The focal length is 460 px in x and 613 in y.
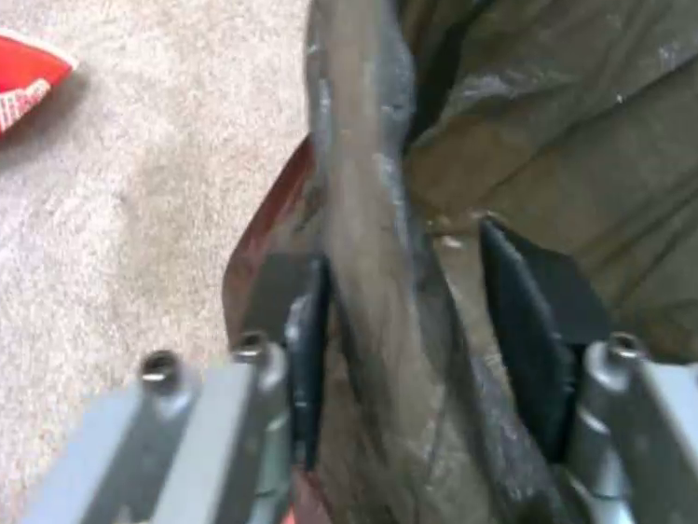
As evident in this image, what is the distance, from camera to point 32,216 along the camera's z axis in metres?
0.306

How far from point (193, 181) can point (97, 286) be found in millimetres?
88

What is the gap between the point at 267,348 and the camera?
87 mm

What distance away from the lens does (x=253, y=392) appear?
0.078 m

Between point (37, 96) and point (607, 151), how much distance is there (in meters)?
0.357

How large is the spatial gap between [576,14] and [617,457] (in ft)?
0.606

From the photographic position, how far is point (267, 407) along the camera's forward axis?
0.083 m

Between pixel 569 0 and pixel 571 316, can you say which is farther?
pixel 569 0

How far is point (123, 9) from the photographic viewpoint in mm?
377

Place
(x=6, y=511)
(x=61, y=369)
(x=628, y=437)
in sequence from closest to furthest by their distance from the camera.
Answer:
(x=628, y=437) < (x=6, y=511) < (x=61, y=369)

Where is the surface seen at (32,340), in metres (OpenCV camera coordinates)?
(-0.197, 0.037, 0.284)

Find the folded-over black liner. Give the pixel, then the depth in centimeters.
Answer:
(611, 92), 22.9 centimeters

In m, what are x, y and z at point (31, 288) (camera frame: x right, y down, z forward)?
(-0.204, 0.013, 0.292)

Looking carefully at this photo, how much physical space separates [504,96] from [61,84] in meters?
0.319

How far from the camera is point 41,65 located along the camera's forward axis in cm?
31.3

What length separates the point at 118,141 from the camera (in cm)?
34.0

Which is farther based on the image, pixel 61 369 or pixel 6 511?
pixel 61 369

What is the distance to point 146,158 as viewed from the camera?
1.123 ft
